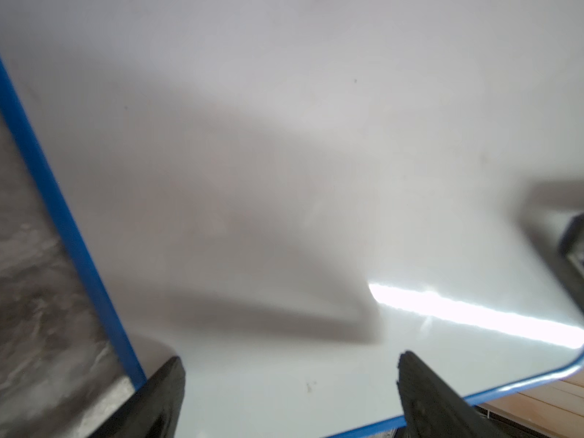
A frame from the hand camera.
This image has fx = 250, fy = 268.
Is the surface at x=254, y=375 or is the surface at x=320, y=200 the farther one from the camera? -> surface at x=254, y=375
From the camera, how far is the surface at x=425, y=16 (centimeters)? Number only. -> 8.0
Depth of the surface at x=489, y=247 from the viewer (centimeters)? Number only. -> 9.9
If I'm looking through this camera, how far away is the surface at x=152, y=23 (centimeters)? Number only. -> 6.9
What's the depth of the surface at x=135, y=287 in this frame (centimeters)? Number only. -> 8.9
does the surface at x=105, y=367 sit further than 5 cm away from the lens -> yes
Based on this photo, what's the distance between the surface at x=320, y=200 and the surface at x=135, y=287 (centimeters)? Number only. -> 7.3
